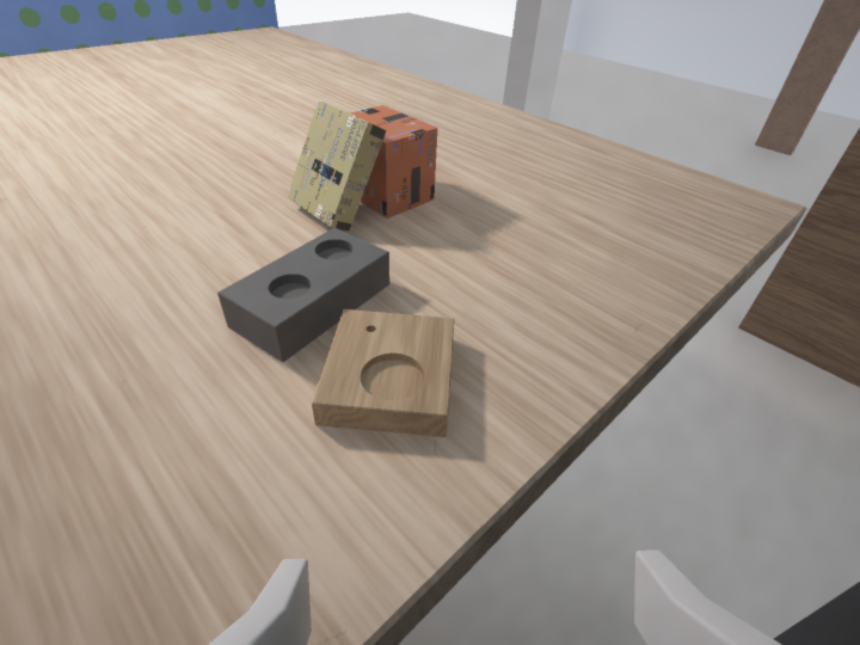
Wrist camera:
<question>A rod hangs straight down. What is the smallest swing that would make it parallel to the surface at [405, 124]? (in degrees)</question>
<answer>about 90 deg</answer>
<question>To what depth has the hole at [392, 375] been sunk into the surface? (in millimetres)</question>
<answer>about 5 millimeters</answer>
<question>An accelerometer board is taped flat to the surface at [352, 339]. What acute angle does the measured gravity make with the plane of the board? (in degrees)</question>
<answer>about 90 deg</answer>
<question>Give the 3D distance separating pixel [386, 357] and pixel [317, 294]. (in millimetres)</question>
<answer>about 52 millimeters</answer>
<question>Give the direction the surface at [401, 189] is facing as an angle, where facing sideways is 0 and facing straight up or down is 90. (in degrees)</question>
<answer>about 0 deg</answer>
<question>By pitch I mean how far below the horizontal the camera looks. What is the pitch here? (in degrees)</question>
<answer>about 41 deg</answer>
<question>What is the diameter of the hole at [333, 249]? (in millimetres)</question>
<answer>about 22 millimeters</answer>
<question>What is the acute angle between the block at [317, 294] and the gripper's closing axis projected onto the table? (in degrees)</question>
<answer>about 54 deg</answer>
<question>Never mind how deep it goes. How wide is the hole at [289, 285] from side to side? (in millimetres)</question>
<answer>about 22 millimeters</answer>
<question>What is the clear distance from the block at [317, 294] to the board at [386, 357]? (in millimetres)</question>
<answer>about 8 millimeters</answer>
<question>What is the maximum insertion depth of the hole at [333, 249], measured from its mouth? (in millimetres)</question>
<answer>about 6 millimeters</answer>
